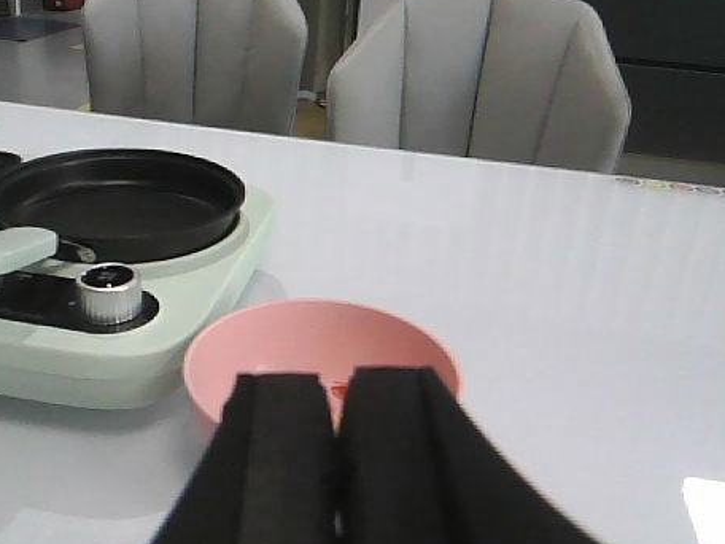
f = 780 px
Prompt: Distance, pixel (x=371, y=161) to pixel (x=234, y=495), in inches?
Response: 30.7 inches.

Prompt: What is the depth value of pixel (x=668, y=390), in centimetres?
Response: 49.7 centimetres.

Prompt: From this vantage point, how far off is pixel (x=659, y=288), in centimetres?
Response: 63.1 centimetres.

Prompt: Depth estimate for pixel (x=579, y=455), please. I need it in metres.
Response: 0.429 metres.

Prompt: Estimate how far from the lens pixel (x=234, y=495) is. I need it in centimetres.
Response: 8.7 centimetres.

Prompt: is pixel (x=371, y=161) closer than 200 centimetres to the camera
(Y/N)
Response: Y.

